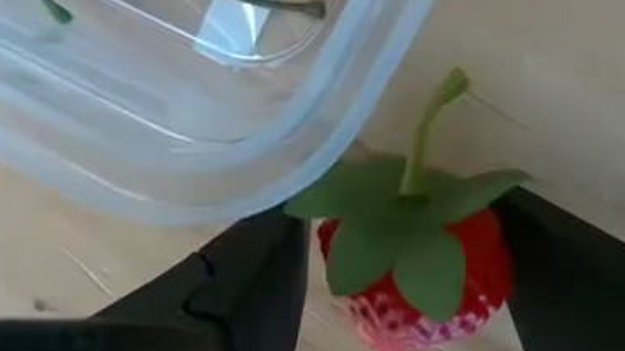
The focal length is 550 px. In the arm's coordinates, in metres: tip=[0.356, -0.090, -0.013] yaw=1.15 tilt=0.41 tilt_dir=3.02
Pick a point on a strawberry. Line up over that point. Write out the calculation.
Strawberry: pixel (412, 265)
Going straight down, the gripper lands at: (412, 213)
Gap right in the picture ≈ 0.001 m
Gap up in the picture ≈ -0.006 m
Picture right, in the arm's axes = (cos(yaw), sin(yaw)) = (cos(1.15), sin(1.15)) = (0.408, 0.913)
Picture up, in the arm's axes = (-sin(yaw), cos(yaw)) = (-0.913, 0.408)
Move = gap right × picture right + gap up × picture up = 0.001 × (0.408, 0.913) + (-0.006) × (-0.913, 0.408) = (0.006, -0.002) m
Target = tip + move = (0.356, -0.090) + (0.006, -0.002) = (0.362, -0.092) m
Length of the move = √(0.006² + (-0.002)²) = 0.006 m
Lined up already (within 0.02 m)? 0.006 < 0.02, so yes
